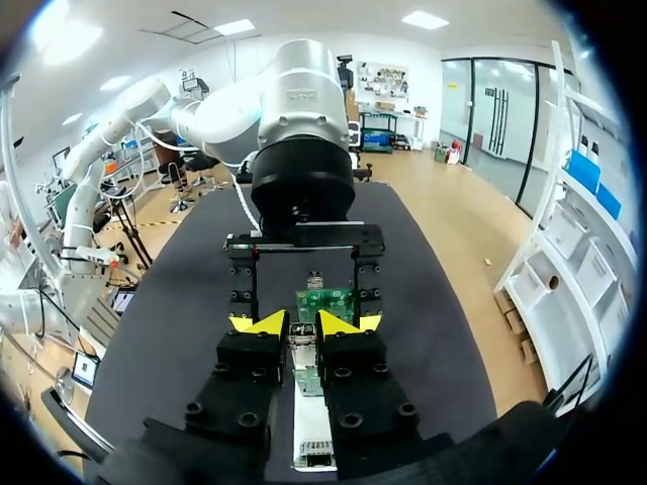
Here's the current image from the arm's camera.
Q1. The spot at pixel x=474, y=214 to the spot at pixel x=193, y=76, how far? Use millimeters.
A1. Looks like 4850 mm.

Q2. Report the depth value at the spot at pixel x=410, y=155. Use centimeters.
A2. 334.9 cm from the camera.

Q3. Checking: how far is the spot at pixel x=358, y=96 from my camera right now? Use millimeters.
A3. Approximately 3208 mm.

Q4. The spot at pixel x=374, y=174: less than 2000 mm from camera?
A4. No

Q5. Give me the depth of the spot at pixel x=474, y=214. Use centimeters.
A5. It's about 179.5 cm away.

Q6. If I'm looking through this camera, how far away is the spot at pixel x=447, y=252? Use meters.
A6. I'd estimate 1.424 m.

